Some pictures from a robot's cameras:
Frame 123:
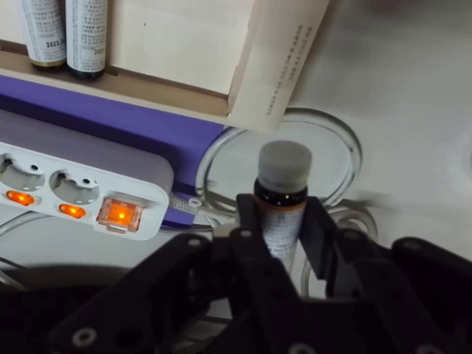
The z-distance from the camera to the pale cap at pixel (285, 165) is fifteen centimetres.
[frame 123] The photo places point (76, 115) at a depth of twenty-eight centimetres.
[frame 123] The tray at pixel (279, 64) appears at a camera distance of twenty-three centimetres.
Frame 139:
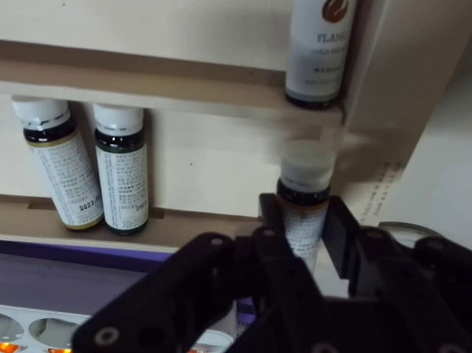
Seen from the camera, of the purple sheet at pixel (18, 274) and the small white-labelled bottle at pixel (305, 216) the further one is the purple sheet.
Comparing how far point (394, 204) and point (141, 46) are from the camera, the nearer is point (141, 46).
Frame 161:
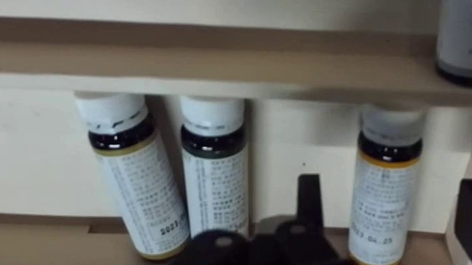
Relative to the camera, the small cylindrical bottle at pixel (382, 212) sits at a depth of eighteen centimetres.
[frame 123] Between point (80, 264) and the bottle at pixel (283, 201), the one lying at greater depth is point (80, 264).
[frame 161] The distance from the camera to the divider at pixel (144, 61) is sixteen centimetres.
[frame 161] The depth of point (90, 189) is twenty-two centimetres.
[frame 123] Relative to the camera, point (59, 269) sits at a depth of forty-two centimetres.
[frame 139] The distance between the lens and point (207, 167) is twenty centimetres.
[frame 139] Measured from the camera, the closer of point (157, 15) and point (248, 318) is point (157, 15).
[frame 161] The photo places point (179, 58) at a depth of sixteen centimetres.
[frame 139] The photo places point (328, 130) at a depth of seventeen centimetres.
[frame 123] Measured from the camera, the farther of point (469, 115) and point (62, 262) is point (62, 262).
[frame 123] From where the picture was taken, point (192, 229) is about thirty-seven centimetres away.
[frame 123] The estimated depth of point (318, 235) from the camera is fourteen centimetres.
